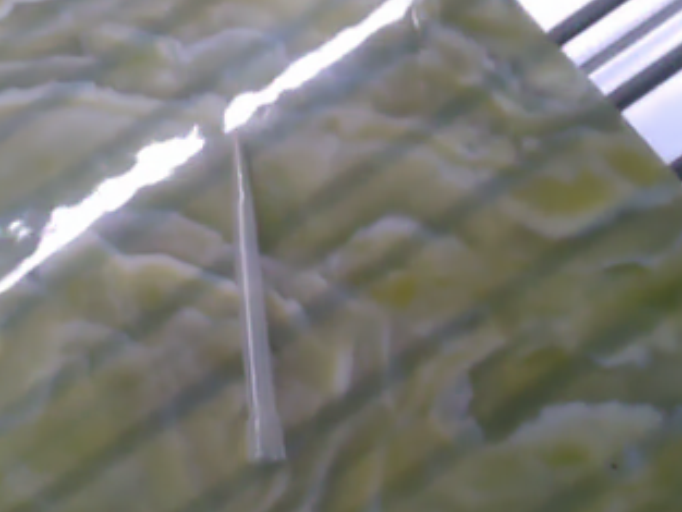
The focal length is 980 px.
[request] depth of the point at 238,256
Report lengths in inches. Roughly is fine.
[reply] roughly 16 inches
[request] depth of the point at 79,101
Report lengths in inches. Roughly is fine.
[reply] roughly 18 inches
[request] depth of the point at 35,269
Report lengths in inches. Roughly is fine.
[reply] roughly 17 inches
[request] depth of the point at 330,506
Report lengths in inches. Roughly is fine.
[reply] roughly 15 inches
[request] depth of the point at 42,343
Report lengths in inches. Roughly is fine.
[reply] roughly 16 inches
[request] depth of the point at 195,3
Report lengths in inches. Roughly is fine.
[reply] roughly 18 inches
